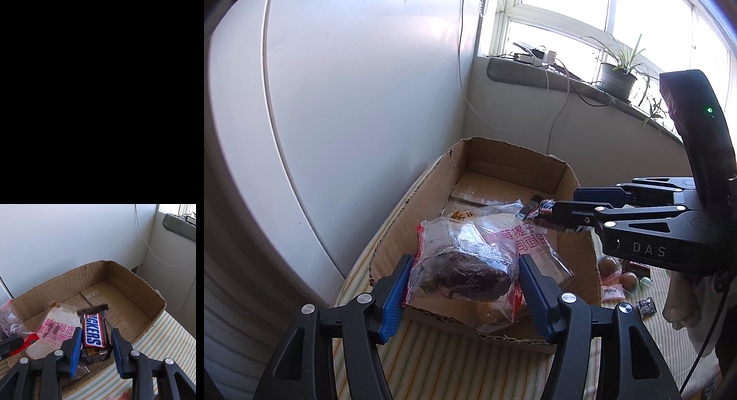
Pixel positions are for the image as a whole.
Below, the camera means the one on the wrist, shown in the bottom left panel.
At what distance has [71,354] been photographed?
0.076m

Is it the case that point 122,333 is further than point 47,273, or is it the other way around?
point 47,273

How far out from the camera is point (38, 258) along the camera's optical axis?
217mm

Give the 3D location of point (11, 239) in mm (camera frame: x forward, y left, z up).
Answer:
(147, 159, 116)

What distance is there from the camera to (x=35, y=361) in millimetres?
70

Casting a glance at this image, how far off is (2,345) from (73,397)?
0.128 metres

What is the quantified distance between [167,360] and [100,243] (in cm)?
33.0

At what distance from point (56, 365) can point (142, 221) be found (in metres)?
0.508

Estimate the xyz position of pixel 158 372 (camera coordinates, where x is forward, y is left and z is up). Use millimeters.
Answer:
(62, -43, -50)

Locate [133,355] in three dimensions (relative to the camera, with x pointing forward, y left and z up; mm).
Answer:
(74, -26, -38)

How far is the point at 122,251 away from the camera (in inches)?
16.03

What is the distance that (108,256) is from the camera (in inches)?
14.81

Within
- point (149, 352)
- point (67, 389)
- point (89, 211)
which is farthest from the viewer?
point (89, 211)

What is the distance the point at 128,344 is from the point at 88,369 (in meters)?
0.084

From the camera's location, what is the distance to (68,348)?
83mm

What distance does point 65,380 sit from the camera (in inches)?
5.63

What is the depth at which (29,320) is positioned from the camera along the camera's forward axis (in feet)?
0.677

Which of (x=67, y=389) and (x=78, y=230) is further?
(x=78, y=230)

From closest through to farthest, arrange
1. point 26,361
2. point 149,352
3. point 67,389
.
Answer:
point 26,361
point 67,389
point 149,352

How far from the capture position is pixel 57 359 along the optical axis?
0.227 ft

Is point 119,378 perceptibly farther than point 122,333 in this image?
No

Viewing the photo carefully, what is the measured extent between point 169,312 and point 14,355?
27.61 inches

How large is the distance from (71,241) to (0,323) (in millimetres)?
230
